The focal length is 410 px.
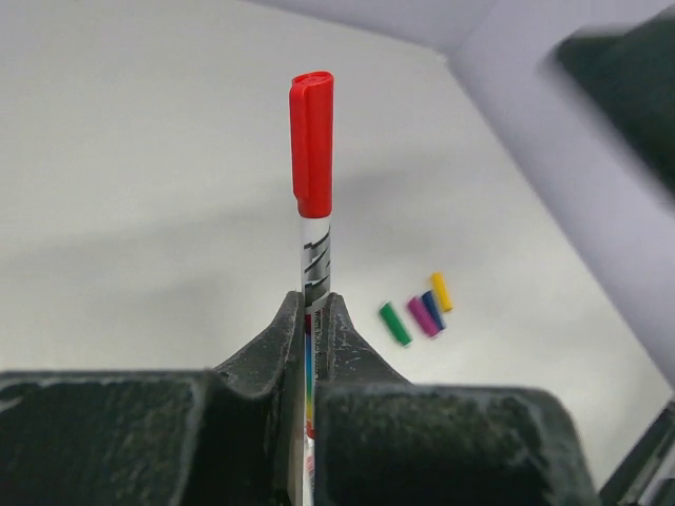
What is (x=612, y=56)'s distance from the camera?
10.4cm

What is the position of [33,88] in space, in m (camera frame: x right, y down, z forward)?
(-0.244, -0.135, 0.328)

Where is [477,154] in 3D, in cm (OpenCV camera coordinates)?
(22.5, -16.2, 65.7)

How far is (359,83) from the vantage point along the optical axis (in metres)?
0.585

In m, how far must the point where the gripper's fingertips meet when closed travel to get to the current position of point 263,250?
0.219

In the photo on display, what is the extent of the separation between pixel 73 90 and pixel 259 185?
0.174m

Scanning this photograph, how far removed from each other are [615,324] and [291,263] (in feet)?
1.696

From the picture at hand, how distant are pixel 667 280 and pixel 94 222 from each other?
0.725m

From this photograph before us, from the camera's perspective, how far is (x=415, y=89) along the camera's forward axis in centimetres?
66.6

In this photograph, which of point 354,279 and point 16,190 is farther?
point 354,279

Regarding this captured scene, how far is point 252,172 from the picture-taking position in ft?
1.307

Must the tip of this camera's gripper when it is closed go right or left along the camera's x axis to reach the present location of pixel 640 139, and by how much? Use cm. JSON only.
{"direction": "right", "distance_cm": 8.7}

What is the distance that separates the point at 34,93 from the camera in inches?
12.82

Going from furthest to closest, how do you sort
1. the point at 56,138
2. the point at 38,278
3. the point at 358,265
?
the point at 358,265, the point at 56,138, the point at 38,278

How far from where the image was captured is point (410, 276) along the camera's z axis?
43.2cm

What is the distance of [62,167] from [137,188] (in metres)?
0.053

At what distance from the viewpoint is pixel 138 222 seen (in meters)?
0.314

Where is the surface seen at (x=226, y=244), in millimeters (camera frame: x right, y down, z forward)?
(-91, -10, 342)

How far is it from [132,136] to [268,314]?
193 millimetres

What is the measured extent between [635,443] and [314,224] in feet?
1.801

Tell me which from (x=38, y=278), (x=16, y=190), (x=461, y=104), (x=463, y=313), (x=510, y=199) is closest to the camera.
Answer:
(x=38, y=278)

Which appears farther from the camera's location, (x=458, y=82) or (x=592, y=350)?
(x=458, y=82)

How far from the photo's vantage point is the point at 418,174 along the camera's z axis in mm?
539

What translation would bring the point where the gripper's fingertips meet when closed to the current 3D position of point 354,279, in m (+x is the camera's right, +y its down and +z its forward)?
(0.016, 0.004, 0.243)

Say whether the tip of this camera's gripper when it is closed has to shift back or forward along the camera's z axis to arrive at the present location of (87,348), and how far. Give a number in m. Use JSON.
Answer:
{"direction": "forward", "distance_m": 0.104}

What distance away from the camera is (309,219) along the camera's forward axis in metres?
0.133

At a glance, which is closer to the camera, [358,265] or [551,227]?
[358,265]
